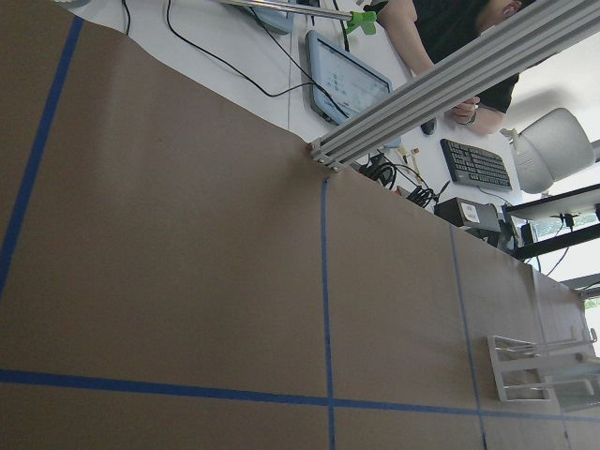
> How far back from the lens is pixel x=231, y=413? Round it.
It's 19 inches away.
> Quick check: how far is pixel x=219, y=37 from pixel x=505, y=146? Round it.
Looks like 54 inches.
> What's the distance to pixel x=167, y=382 from the camera position? Round it.
Roughly 18 inches.
> Distance of pixel x=496, y=341 from camera < 80 inches? True or false?
True.
> what is distance of pixel x=219, y=37 to the camera
Round it.
Roughly 32 inches from the viewpoint.
> Between pixel x=231, y=413 and pixel x=571, y=155, how far is it? Round it.
Roughly 102 inches.
> Estimate the distance from the camera to pixel x=382, y=231. Round it.
It's 31 inches away.
> What depth does the camera see pixel x=505, y=146 at? Round it.
Its depth is about 70 inches.
